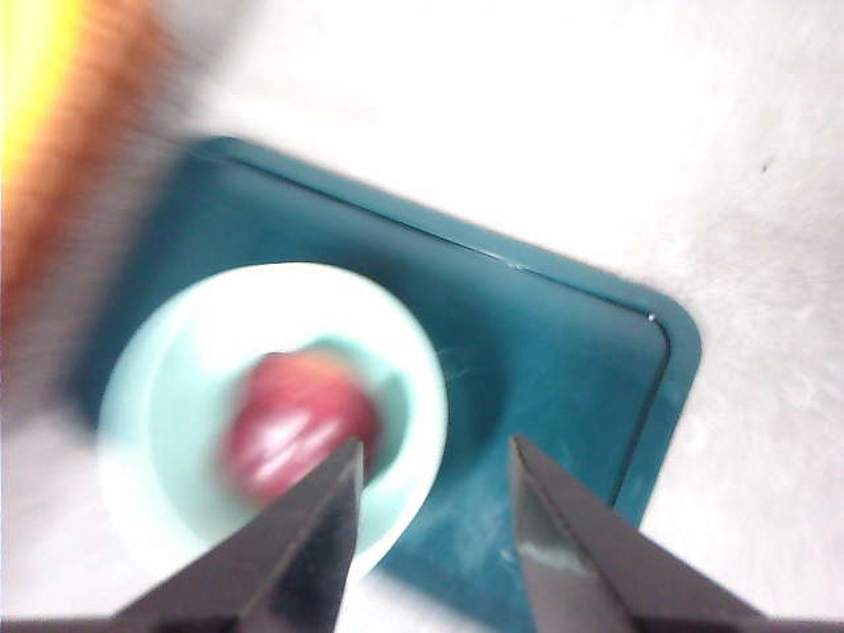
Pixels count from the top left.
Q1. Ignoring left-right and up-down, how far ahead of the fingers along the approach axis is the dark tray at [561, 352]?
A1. Estimated 13.1 cm.

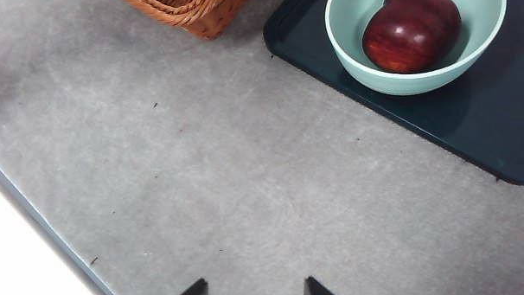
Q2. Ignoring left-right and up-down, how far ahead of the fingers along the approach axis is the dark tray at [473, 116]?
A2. Estimated 19.6 cm.

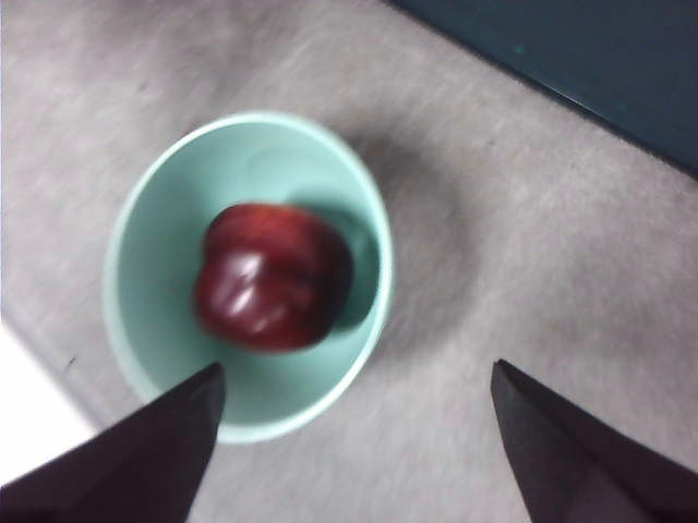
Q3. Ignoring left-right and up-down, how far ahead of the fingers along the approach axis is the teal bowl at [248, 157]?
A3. Estimated 10.2 cm.

